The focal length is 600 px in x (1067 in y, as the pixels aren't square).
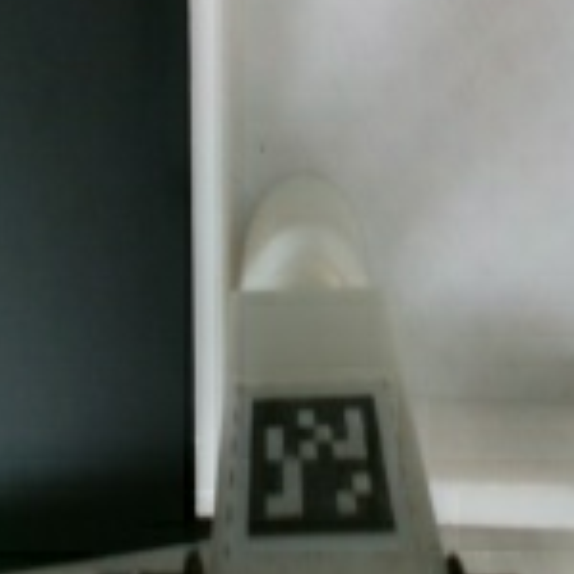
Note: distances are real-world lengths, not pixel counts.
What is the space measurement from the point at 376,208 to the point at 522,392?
0.05 m

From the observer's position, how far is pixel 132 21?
0.15 m

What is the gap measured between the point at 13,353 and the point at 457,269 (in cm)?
12.3

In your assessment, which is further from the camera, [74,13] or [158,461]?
[158,461]

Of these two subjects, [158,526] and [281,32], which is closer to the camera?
[281,32]

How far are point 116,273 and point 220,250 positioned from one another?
0.04 metres

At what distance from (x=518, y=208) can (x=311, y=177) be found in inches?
2.18

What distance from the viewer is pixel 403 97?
155 millimetres

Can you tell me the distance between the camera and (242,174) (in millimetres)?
157

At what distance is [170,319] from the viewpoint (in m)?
0.17

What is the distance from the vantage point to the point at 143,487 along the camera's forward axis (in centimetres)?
17.7

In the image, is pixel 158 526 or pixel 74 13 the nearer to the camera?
pixel 74 13

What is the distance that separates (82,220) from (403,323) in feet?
0.29

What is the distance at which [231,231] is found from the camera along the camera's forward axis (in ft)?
0.53

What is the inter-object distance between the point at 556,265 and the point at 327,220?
0.220ft

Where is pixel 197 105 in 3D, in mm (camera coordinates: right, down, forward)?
(-21, -24, 142)

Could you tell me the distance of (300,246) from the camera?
0.447 ft

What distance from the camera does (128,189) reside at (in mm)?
160

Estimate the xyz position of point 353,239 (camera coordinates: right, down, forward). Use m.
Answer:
(0.017, -0.007, 0.150)

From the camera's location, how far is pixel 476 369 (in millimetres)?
170

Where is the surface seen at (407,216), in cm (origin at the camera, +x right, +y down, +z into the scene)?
(3.2, -1.1, 16.1)
